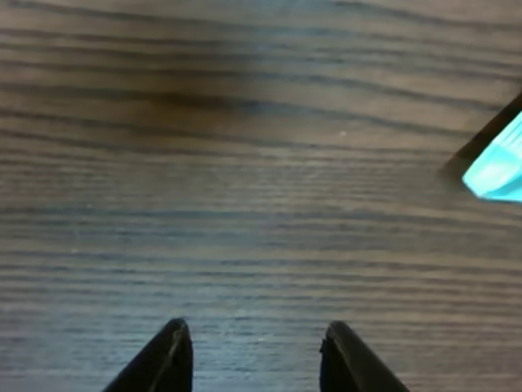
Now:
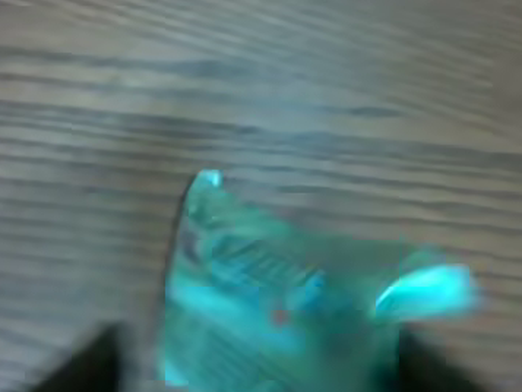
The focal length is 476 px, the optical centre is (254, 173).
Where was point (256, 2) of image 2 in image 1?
out of view
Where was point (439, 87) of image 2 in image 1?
out of view
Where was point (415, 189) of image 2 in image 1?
out of view
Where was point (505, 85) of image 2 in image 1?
out of view
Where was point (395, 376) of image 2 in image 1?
on the gripper
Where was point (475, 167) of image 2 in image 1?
out of view
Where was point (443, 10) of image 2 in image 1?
out of view
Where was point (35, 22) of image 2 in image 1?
out of view
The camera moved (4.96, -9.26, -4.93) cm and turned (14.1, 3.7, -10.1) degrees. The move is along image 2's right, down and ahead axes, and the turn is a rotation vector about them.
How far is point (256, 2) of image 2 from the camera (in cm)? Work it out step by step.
Match in image 1: out of view, so can't triangulate
Depth by eye ≈ 20.1 cm
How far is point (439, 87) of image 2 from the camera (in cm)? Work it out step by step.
Match in image 1: out of view, so can't triangulate
Depth by eye ≈ 21.4 cm
